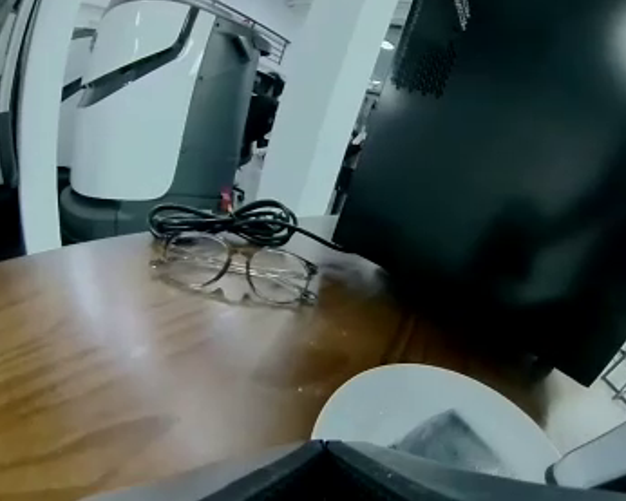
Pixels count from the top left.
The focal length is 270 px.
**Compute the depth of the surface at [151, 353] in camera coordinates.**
0.173 metres

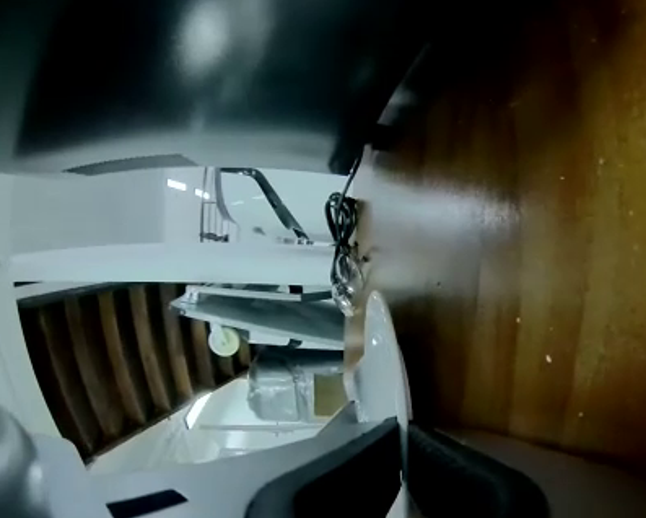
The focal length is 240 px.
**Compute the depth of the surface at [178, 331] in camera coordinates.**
2.786 metres

